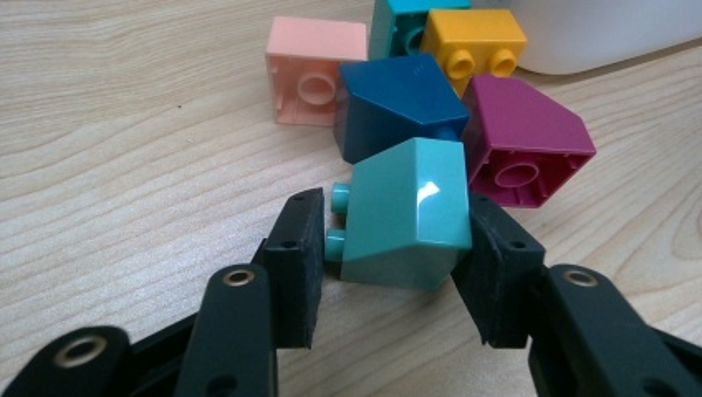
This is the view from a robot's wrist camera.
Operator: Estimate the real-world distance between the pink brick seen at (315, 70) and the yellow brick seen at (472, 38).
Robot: I'd say 2.2 inches.
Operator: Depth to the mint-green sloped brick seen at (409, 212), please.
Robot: About 3.0 inches.
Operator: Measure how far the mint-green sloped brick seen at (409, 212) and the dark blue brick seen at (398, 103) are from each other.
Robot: Best guess: 1.6 inches.
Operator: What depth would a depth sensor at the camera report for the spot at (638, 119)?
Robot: About 6.1 inches from the camera.
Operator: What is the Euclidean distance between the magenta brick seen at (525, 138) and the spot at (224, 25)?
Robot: Just about 5.5 inches.
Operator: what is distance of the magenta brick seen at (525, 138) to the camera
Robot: Around 3.9 inches.
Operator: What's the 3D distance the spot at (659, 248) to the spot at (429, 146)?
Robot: Roughly 4.0 inches in a straight line.
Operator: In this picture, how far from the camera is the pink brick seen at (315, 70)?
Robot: I'd estimate 4.5 inches.
